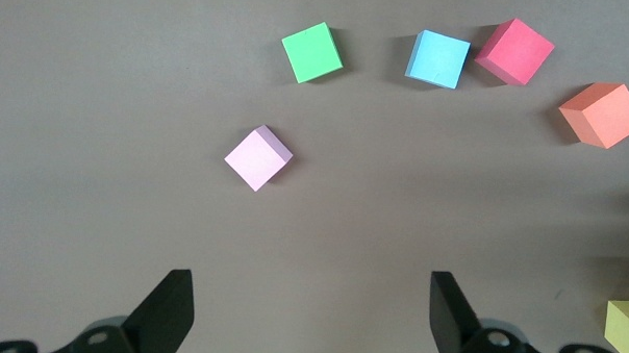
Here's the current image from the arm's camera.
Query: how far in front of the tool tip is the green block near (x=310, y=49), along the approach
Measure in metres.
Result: 0.364 metres.
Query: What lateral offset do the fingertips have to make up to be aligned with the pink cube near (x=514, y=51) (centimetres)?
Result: 23.3 centimetres to the right.
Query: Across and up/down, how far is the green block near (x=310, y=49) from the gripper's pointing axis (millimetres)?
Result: 23 millimetres to the left, then 149 millimetres up.
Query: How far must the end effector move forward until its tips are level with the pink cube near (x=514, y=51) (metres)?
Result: 0.353 metres.
